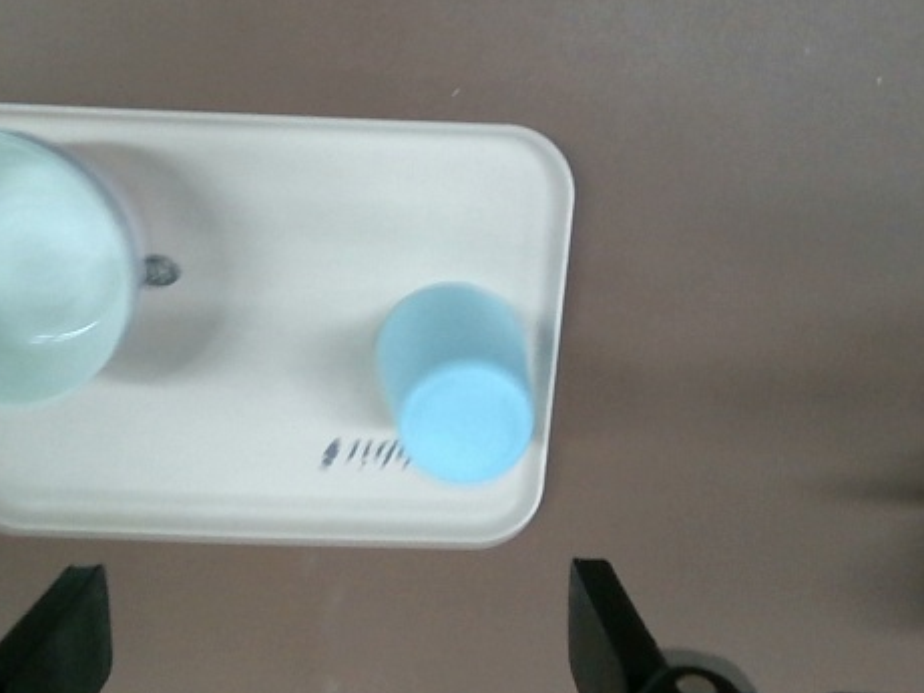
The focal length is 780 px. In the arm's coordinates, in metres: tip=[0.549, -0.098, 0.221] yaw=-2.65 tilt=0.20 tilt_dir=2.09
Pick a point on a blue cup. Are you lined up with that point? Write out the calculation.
Blue cup: at (450, 342)
Where the gripper would land: (367, 277)
Error right in the picture: about 0.036 m
Error up in the picture: about -0.013 m
Picture right, in the arm's axes = (cos(yaw), sin(yaw)) = (cos(-2.65), sin(-2.65)) = (-0.882, -0.472)
Picture up, in the arm's axes = (-sin(yaw), cos(yaw)) = (0.472, -0.882)
Move = error right * picture right + error up * picture up = 0.036 * (-0.882, -0.472) + (-0.013) * (0.472, -0.882) = (-0.038, -0.006) m
Target = tip + move = (0.549, -0.098) + (-0.038, -0.006) = (0.511, -0.104) m
Length of the move = sqrt((-0.038)^2 + (-0.006)^2) = 0.038 m
Lined up (within 0.02 m)? 0.038 >= 0.02, so no
